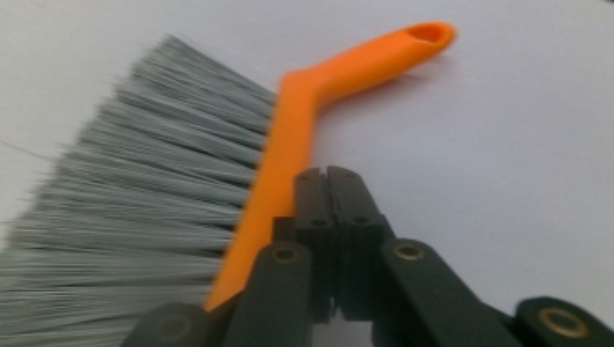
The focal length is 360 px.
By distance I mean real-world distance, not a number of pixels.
The spot at pixel x=432, y=245 and the spot at pixel x=90, y=121 are 5.5 inches apart.
The spot at pixel x=495, y=271 and the spot at pixel x=113, y=18 are 8.1 inches apart.
The spot at pixel x=129, y=33 and the spot at pixel x=243, y=8 are 2.5 inches apart.
From where the picture was taken, the spot at pixel x=243, y=8 is about 7.9 inches away.
